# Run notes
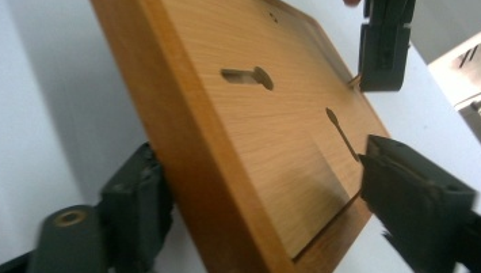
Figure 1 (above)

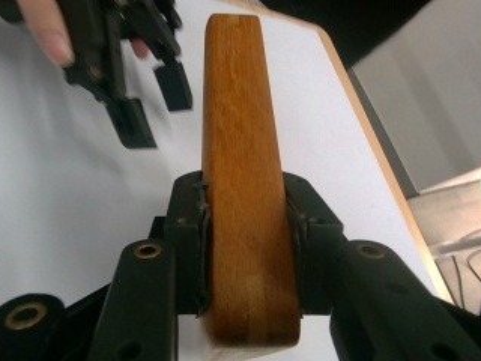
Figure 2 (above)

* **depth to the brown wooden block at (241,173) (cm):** 9.5
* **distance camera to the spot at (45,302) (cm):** 5.8
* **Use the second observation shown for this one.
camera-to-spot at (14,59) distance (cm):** 23.3
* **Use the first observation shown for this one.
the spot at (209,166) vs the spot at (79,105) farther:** spot at (79,105)
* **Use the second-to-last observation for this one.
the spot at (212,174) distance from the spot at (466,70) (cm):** 420.0
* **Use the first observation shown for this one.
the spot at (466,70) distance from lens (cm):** 329.0
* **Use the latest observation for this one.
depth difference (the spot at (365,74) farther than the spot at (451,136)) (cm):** 28.4
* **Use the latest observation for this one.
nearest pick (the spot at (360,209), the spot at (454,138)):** spot at (360,209)
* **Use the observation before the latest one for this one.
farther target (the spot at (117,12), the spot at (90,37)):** spot at (90,37)
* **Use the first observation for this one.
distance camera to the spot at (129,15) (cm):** 7.1
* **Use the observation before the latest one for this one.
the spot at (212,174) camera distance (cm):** 6.5
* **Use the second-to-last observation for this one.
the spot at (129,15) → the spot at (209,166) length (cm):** 4.1
